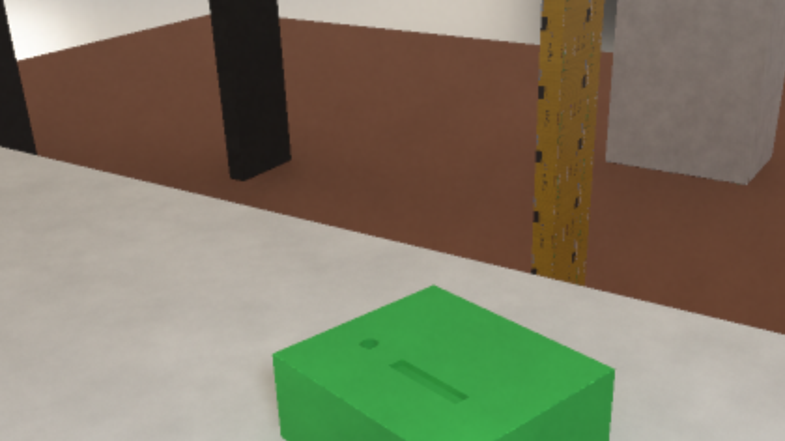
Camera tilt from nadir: 68°
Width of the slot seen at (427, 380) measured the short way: 1 centimeter
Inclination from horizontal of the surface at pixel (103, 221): 0°
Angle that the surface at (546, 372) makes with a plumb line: 90°
